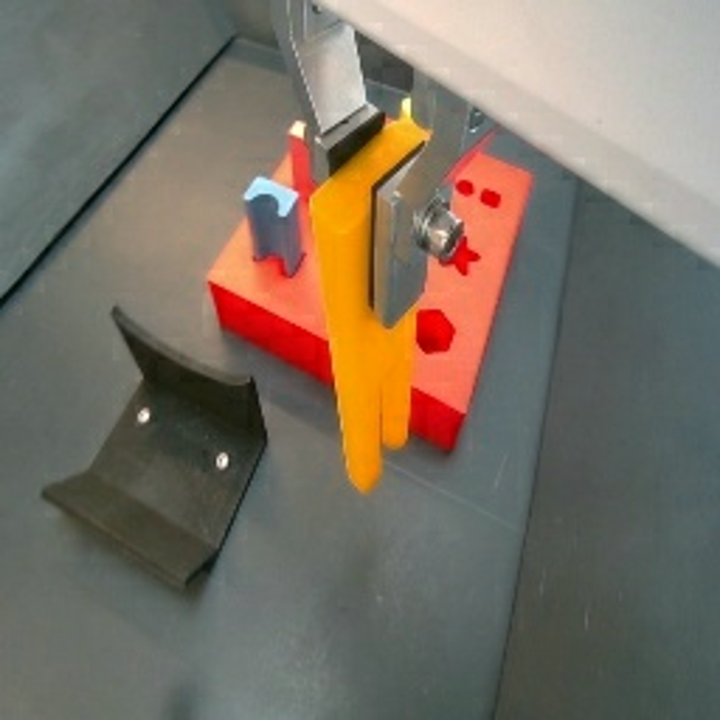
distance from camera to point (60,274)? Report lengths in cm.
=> Approx. 43.6 cm.
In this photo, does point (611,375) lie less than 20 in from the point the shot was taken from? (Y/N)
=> Y.
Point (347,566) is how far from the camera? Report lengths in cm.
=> Approx. 32.1 cm.
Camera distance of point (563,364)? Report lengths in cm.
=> Approx. 38.3 cm.
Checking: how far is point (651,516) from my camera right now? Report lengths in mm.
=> Approx. 268 mm.
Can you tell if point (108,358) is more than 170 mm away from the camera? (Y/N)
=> Y.
